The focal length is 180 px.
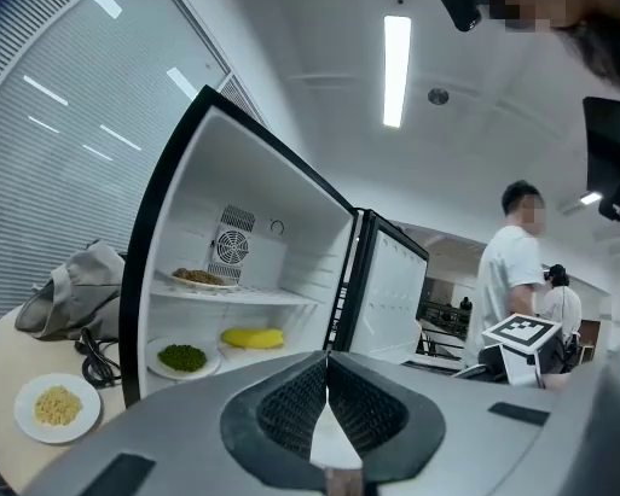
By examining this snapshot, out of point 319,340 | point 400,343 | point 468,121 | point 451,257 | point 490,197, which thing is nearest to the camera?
point 319,340

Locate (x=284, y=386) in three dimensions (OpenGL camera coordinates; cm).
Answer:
(-1.2, -6.0, -6.7)

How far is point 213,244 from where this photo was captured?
403 mm

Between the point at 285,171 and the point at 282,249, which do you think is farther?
the point at 282,249

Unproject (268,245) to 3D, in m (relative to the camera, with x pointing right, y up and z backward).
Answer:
(-0.118, 0.007, -0.522)

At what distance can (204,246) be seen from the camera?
0.389 metres

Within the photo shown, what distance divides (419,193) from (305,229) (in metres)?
2.601

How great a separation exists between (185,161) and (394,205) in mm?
2765

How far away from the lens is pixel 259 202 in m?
0.472

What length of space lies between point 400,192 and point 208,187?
107.80 inches

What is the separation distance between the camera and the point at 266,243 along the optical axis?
516 millimetres

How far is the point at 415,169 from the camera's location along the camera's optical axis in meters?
2.454

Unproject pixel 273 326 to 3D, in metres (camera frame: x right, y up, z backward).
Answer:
(-0.111, -0.235, -0.517)

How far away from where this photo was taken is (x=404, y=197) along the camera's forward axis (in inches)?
97.47

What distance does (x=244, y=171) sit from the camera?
13.09 inches

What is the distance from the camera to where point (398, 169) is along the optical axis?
254.8cm

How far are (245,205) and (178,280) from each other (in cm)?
26.1

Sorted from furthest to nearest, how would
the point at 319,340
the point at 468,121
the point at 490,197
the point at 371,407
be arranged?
the point at 490,197
the point at 468,121
the point at 319,340
the point at 371,407

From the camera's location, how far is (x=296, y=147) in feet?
7.933

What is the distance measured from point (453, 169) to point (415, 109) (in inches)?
42.94

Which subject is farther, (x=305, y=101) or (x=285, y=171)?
(x=305, y=101)

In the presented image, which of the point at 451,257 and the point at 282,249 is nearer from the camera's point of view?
the point at 282,249

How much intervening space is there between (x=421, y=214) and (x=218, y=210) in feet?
8.871
